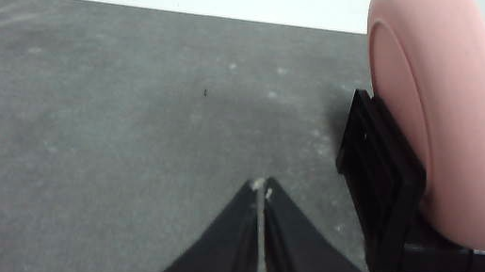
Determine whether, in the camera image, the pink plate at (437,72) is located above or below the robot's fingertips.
The pink plate at (437,72) appears above the robot's fingertips in the camera image.
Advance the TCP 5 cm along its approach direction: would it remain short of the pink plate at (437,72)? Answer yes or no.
yes
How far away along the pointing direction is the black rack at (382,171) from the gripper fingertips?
Roughly 14.6 cm ahead of the tips.
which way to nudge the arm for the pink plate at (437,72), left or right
Right, as far as I can tell.
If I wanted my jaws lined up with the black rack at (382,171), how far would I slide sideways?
Estimate: 8.1 cm to the right.
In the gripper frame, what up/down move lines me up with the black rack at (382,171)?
Move 8.2 cm down.
